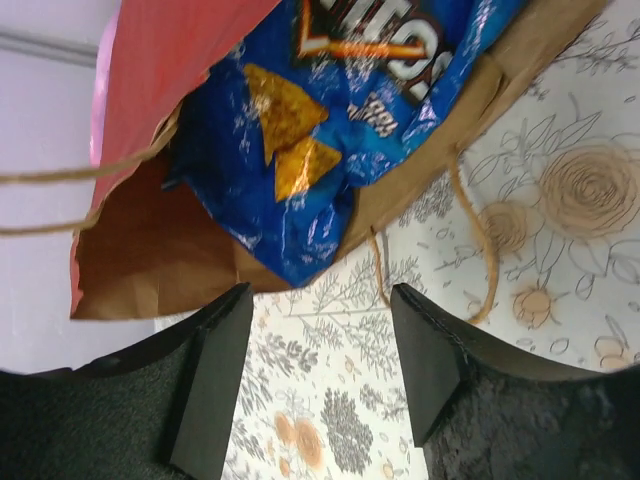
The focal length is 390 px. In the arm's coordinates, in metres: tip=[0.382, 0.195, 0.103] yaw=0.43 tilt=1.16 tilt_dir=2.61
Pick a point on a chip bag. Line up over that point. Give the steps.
Chip bag: pixel (318, 104)
Going straight down, the gripper lands at: (468, 276)
Gap right in the image ≈ -0.061 m
Gap up in the image ≈ 0.096 m
Image right, in the arm's axes = (cos(yaw), sin(yaw)) = (cos(0.43), sin(0.43)) = (0.909, 0.417)
Image up, in the arm's axes = (-sin(yaw), cos(yaw)) = (-0.417, 0.909)
Move = gap right × image right + gap up × image up = -0.061 × (0.909, 0.417) + 0.096 × (-0.417, 0.909) = (-0.095, 0.062) m
New position = tip + move = (0.382, 0.195) + (-0.095, 0.062) = (0.287, 0.257) m
Distance to move = √((-0.095)² + 0.062²) = 0.113 m
Lined up before the move (within 0.02 m)? 0.113 ≥ 0.02, so no
